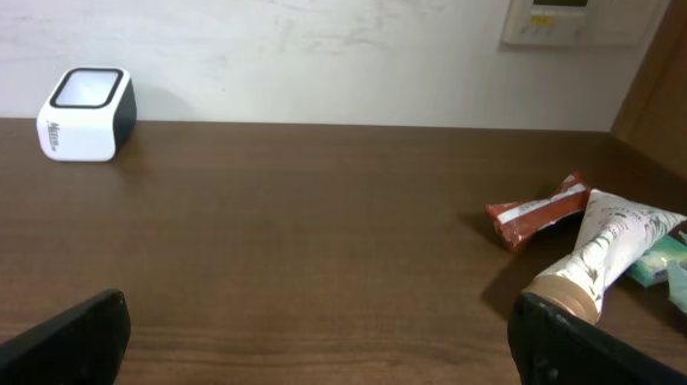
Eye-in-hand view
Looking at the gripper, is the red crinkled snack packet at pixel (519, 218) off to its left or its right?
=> right
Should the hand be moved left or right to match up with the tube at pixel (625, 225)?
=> right
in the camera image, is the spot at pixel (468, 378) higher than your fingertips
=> no
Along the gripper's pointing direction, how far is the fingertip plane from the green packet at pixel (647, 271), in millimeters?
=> 195
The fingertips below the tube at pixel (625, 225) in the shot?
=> yes
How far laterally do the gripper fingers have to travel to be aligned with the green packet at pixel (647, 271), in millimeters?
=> right by 285
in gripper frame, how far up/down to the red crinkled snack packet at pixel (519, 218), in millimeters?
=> down by 128
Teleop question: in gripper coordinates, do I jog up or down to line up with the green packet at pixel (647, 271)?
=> down
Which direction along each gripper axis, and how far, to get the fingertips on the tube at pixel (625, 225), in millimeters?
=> right by 261 / down by 107 / forward by 207
